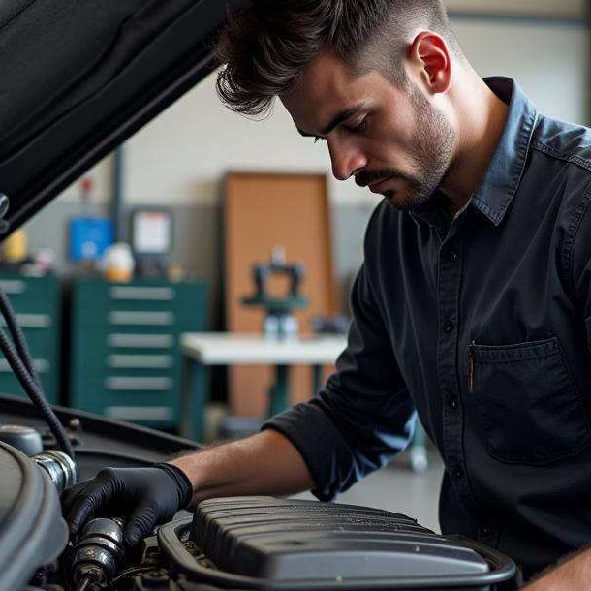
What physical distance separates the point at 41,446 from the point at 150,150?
4917 mm

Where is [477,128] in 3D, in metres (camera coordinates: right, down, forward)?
(0.24, -0.22, 1.33)

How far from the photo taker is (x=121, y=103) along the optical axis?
145 centimetres

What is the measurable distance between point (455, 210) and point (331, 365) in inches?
164

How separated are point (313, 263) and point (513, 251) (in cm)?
486

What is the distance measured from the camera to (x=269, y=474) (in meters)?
1.45

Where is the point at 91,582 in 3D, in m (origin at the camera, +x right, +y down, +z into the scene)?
(-0.18, 0.25, 0.90)

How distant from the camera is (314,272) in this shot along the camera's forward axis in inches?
240

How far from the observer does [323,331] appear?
17.0 ft

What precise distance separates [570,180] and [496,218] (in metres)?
0.10

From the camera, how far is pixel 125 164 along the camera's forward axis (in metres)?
6.07

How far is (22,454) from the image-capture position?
0.97 meters

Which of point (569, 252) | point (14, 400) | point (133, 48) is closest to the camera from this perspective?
point (569, 252)

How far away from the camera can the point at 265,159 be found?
6.24 meters

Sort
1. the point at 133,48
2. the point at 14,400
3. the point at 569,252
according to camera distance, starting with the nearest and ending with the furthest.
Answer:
the point at 569,252 → the point at 133,48 → the point at 14,400

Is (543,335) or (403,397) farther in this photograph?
(403,397)

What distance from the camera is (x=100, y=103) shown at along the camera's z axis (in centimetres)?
144

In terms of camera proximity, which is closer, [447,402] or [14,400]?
[447,402]

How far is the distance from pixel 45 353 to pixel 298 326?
55.8 inches

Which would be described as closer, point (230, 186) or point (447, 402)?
point (447, 402)

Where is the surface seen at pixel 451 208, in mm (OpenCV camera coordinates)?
(211, -117, 1384)

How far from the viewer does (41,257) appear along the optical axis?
5.74 meters

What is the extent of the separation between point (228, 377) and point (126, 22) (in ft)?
15.2
